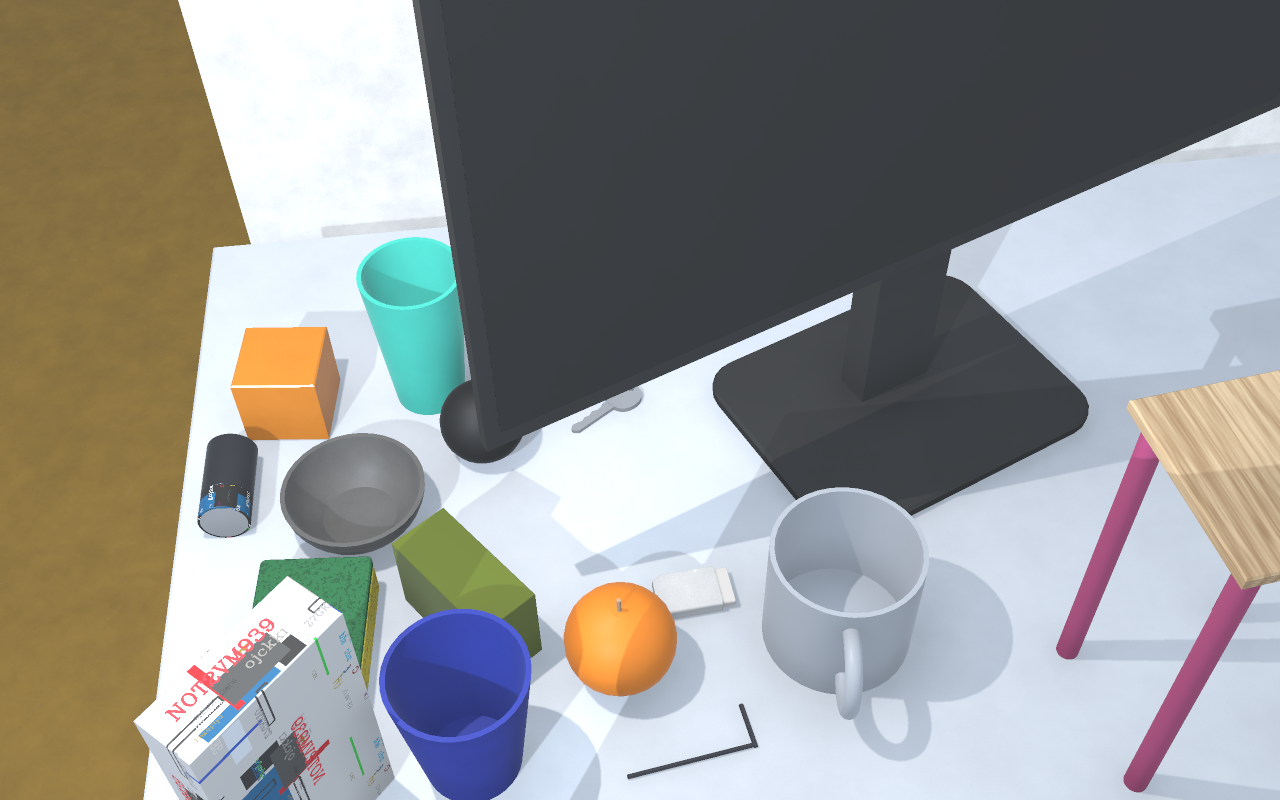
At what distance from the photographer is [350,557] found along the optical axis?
84.9 cm

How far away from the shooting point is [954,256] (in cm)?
106.6

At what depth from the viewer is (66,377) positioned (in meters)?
2.247

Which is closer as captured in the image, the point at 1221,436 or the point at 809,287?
the point at 1221,436

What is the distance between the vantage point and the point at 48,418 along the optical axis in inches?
86.20

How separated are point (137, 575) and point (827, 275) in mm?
1469

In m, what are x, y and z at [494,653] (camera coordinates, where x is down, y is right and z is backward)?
(0.139, -0.080, -0.764)

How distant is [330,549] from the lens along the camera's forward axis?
858mm

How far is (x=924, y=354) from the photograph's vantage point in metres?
0.956

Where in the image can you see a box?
(272, 711)

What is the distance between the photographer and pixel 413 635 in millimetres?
745

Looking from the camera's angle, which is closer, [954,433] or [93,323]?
[954,433]

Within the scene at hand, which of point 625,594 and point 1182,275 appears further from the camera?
point 1182,275

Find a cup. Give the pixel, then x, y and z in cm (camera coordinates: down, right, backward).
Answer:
(416, 330), at (-4.5, -14.3, -89.3)

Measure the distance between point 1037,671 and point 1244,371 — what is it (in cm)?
30.6

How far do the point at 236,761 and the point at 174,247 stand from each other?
1.968 metres

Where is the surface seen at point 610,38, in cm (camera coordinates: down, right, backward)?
(-16.0, -1.3, -61.7)

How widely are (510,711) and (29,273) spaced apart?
2006 millimetres

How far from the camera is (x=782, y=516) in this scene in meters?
0.802
